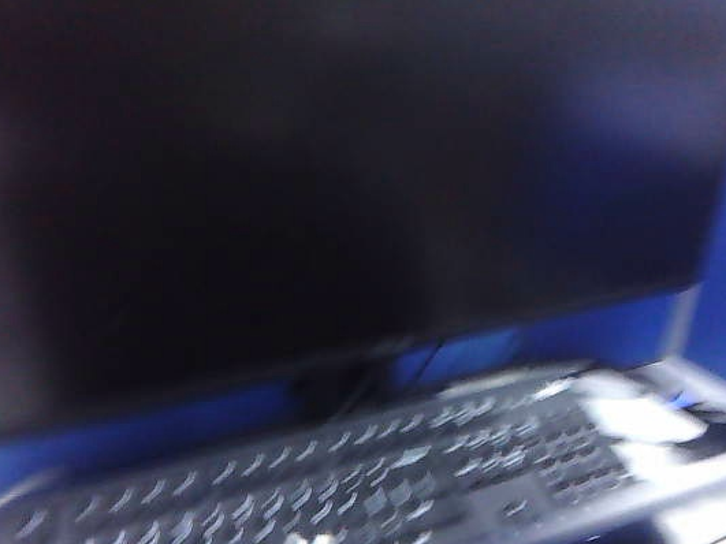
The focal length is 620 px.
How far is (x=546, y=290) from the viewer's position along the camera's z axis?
1.522ft

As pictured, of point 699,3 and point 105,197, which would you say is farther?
point 699,3

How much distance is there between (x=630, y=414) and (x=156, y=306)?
457mm

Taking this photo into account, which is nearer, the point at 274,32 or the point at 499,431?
the point at 274,32

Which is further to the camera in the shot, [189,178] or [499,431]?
[499,431]

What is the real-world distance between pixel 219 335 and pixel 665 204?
350 mm

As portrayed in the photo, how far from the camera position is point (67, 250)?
0.312 metres

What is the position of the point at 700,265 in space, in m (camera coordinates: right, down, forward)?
(0.289, -0.005, 0.531)

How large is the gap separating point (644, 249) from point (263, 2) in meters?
0.348

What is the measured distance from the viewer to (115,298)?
1.085ft

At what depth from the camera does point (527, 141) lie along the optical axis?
0.402m

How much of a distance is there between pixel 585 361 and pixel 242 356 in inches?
17.81

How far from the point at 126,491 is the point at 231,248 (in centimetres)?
18.0

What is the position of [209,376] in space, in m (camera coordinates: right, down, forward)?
(-0.092, 0.063, 0.373)

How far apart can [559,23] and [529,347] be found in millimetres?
411

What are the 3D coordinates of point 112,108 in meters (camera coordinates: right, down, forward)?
(-0.117, -0.076, 0.296)

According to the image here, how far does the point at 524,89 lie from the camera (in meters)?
0.386

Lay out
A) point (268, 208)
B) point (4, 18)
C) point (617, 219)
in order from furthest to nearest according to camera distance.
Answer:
point (617, 219) > point (268, 208) > point (4, 18)

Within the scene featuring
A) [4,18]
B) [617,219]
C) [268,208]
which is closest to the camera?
[4,18]

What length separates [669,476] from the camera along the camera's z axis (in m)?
0.500

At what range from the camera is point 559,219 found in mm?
442

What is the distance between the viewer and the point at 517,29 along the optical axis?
0.367 metres

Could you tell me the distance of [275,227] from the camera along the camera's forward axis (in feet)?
1.158
